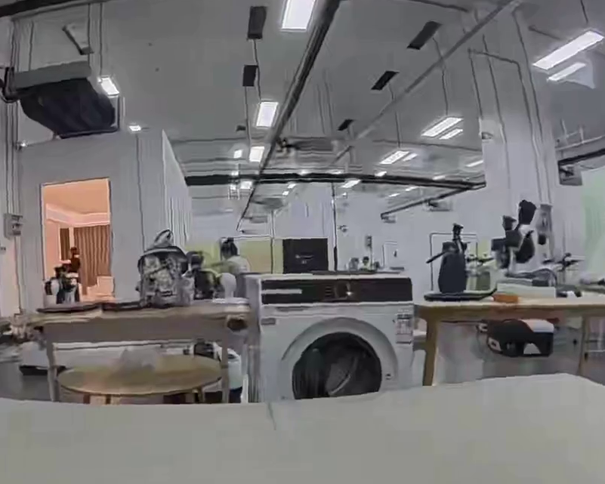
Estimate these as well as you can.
Between the surface at column 227, row 147 and the surface at column 20, row 211, the greater distance from the camera belongs to the surface at column 227, row 147.
Looking through the camera, the surface at column 356, row 232 is about 8.74 m away.
From the camera's viewpoint, the closer of the surface at column 507, row 239 and the surface at column 399, row 325 is the surface at column 399, row 325.
In the depth comparison of the surface at column 167, row 192 and the surface at column 254, row 320, the closer one is the surface at column 254, row 320.
